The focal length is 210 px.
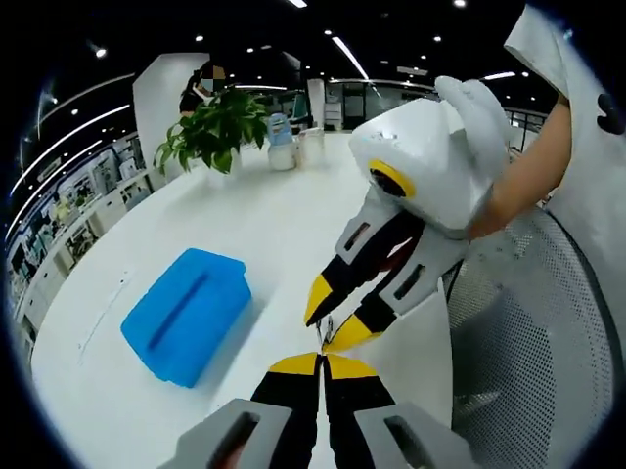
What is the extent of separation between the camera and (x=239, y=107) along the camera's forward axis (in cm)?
45.8

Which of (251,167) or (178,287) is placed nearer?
(178,287)

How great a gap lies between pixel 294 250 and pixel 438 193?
27.2cm

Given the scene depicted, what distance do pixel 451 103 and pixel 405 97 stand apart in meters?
6.369

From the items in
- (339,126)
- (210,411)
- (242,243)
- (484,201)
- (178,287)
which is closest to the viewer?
(484,201)

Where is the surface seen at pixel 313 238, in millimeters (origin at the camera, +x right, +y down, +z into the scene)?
(-17, -22, 349)

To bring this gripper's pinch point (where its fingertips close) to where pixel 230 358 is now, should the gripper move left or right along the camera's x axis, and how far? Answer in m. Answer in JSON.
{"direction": "left", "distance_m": 0.107}

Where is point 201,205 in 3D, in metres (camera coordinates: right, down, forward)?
(-0.351, -0.134, 0.511)

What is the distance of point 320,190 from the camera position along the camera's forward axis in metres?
0.510

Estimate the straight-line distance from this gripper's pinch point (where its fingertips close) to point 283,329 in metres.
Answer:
0.119

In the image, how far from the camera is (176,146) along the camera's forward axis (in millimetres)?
433

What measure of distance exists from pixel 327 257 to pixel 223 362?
206mm

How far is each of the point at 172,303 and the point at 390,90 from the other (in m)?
6.358

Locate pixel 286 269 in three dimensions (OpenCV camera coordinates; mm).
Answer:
(-55, 25, 297)

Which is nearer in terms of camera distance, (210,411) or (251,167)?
(210,411)

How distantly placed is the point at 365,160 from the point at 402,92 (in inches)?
251.12

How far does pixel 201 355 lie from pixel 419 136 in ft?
0.831

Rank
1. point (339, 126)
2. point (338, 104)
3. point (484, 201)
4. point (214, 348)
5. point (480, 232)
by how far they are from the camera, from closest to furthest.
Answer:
point (484, 201)
point (480, 232)
point (214, 348)
point (338, 104)
point (339, 126)

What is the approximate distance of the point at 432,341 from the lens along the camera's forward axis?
0.191 m

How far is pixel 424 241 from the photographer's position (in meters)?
0.118

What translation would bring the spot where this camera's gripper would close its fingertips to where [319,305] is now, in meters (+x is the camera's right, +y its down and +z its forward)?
(-0.007, -0.016, 0.045)

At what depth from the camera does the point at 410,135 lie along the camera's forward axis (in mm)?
69

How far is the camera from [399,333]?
0.206 m

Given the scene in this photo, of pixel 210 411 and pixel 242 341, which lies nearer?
pixel 210 411

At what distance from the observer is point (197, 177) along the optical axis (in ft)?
2.575

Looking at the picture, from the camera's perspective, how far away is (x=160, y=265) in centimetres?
31.9

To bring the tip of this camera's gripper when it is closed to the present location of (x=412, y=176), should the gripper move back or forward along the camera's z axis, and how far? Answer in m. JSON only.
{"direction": "back", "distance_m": 0.043}
